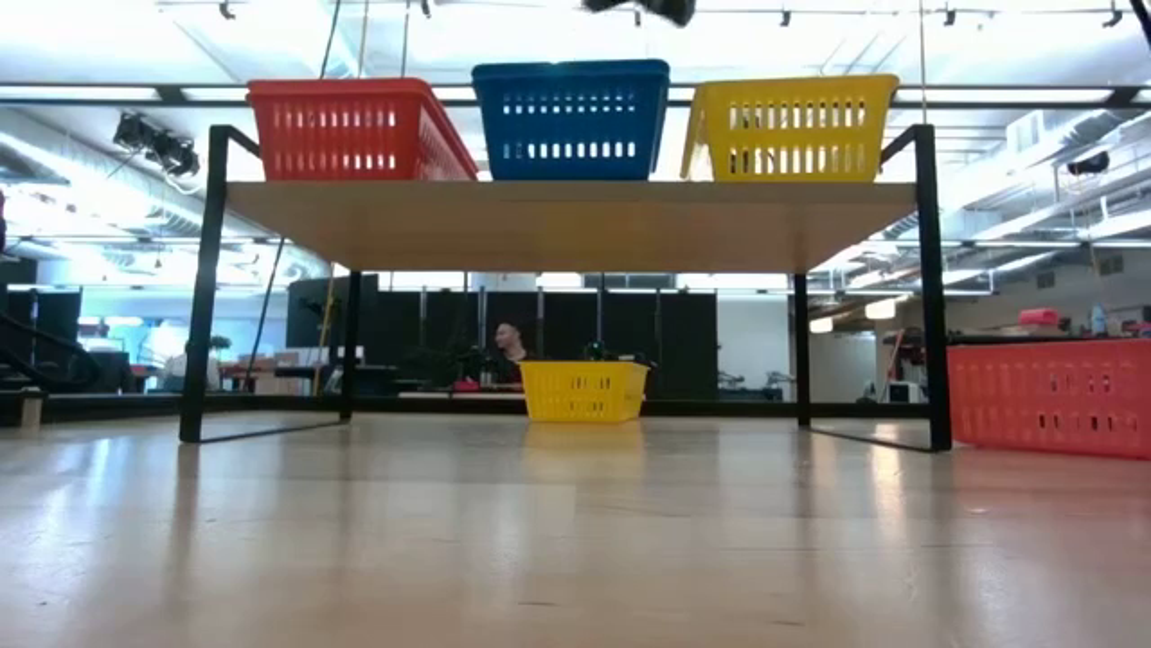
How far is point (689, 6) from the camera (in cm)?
41.9
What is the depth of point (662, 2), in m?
0.433
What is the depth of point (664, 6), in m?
0.434
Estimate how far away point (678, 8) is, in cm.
42.0
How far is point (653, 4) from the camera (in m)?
0.434
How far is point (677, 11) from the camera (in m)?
0.432
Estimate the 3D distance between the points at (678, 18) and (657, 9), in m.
0.019
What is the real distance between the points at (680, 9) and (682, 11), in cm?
0.2
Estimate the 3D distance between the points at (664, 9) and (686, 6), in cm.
2.4
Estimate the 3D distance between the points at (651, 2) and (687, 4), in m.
0.032
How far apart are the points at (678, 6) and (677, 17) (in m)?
0.010
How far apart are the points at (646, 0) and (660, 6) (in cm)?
1.2
